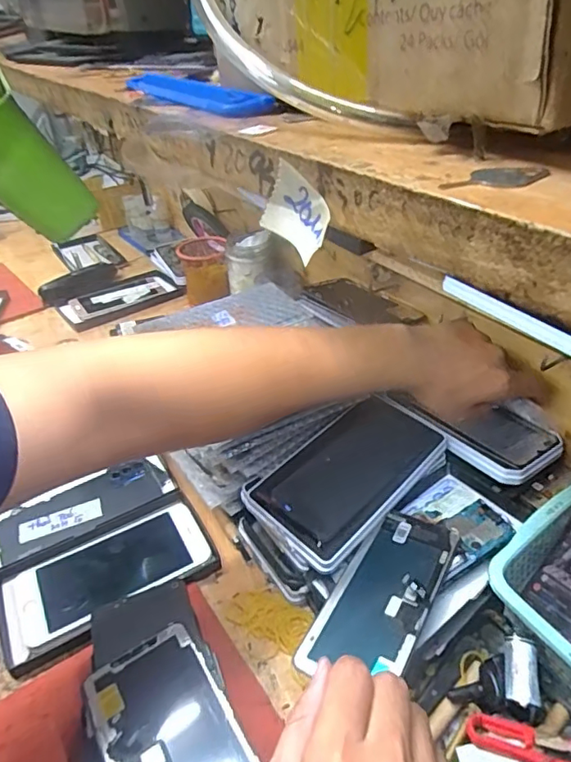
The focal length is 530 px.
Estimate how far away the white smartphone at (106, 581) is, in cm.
47.2
